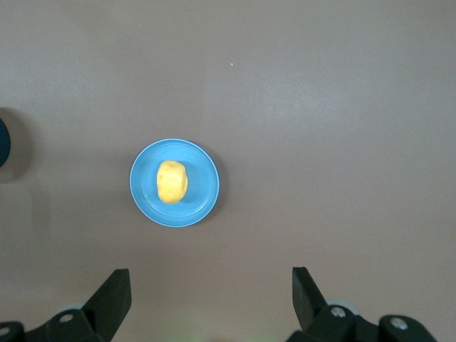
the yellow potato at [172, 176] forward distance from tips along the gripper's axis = 401 millimeters
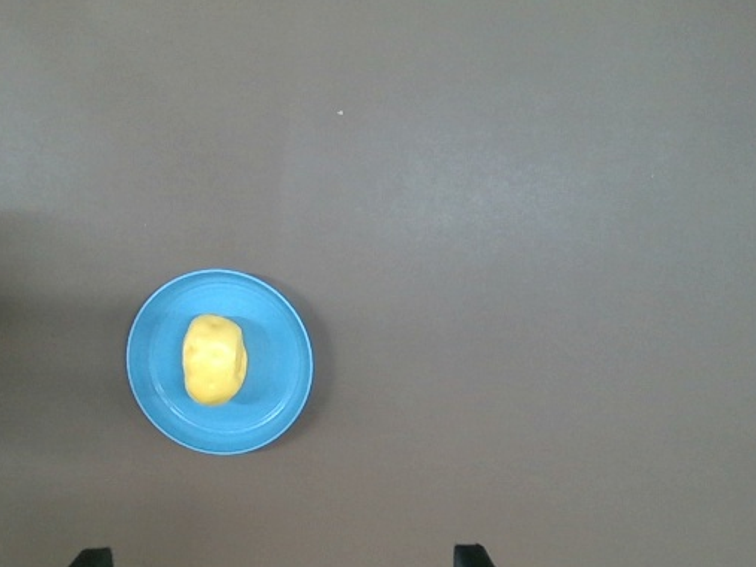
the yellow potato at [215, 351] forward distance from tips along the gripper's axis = 402 millimeters
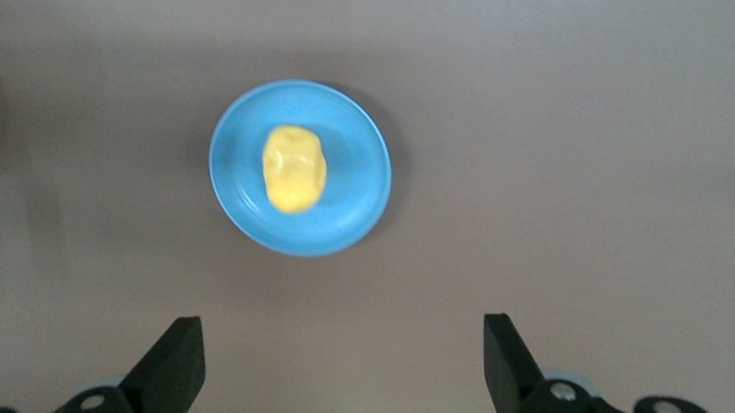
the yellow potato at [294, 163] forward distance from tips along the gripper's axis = 313 millimeters
